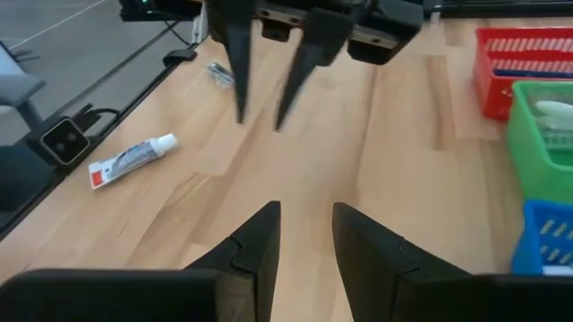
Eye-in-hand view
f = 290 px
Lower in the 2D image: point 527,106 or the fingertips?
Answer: The fingertips are lower in the 2D image.
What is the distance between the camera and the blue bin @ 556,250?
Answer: It's 20 centimetres away.
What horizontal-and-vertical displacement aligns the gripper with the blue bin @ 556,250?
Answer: 17 centimetres to the right and 7 centimetres down, then it's aligned.
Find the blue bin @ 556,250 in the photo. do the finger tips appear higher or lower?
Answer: In the photo, the finger tips appear higher than the blue bin @ 556,250.
